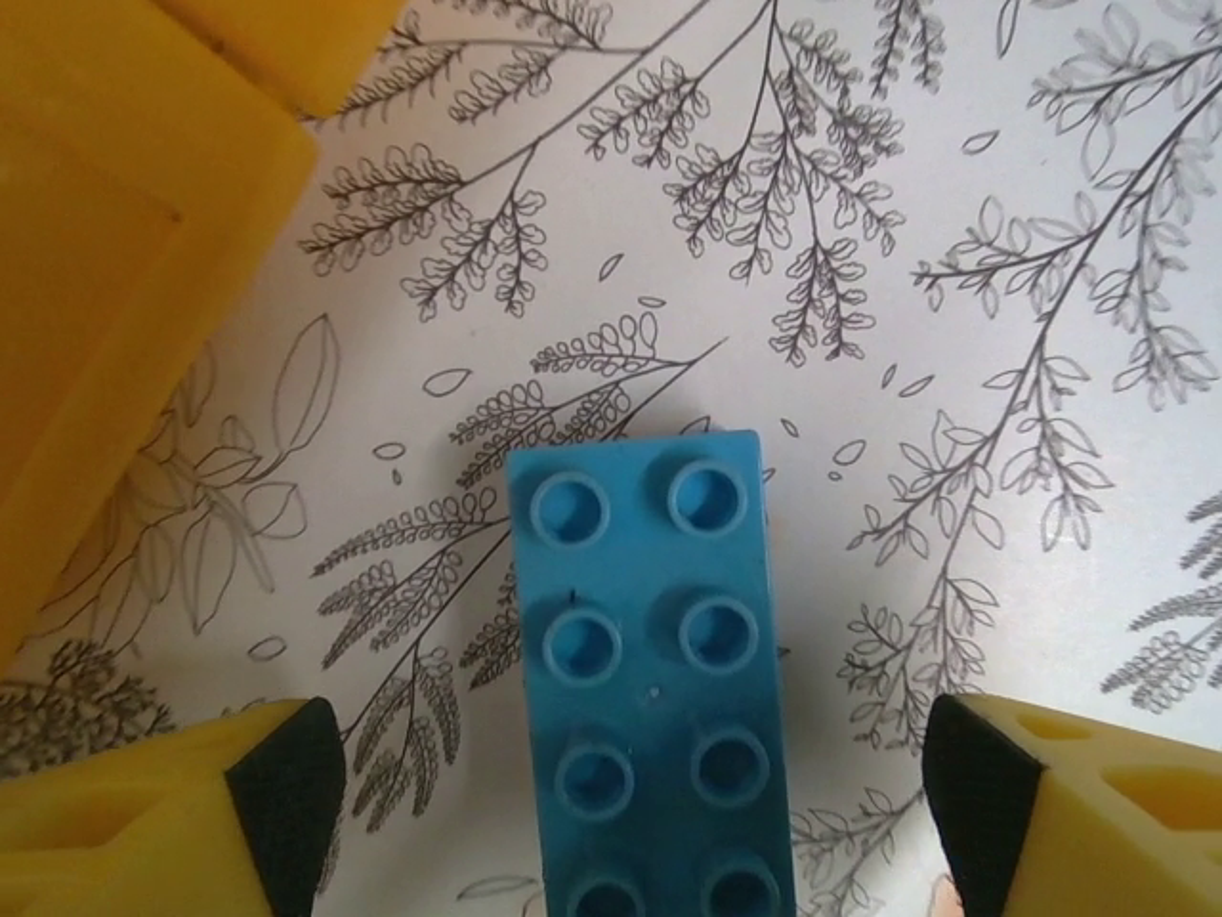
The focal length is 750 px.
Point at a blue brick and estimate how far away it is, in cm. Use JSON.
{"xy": [650, 650], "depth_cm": 9.1}
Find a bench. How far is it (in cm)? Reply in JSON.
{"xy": [993, 287], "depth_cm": 11.1}
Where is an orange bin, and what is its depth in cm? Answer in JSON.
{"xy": [134, 249], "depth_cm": 7.3}
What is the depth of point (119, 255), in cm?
7.2
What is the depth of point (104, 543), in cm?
10.9
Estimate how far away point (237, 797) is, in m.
0.071
